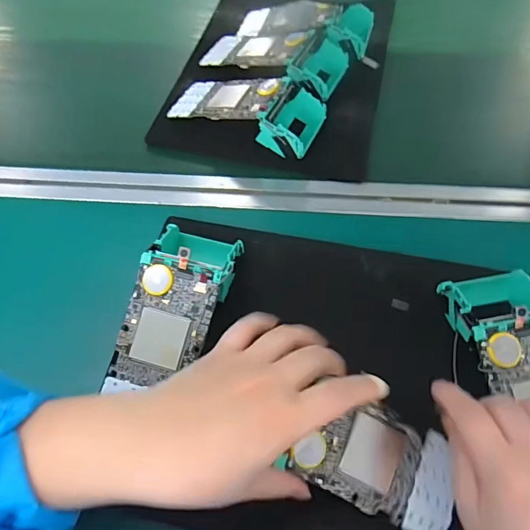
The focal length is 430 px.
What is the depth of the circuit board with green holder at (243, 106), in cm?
47.2
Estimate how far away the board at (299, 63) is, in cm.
51.7
